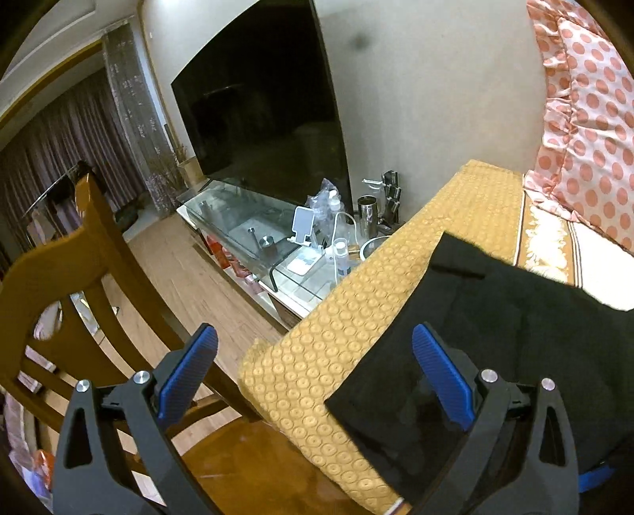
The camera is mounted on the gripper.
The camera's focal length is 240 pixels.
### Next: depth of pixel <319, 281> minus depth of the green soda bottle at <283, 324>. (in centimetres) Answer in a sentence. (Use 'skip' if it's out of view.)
skip

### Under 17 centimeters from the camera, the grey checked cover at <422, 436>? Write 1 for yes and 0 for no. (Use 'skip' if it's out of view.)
skip

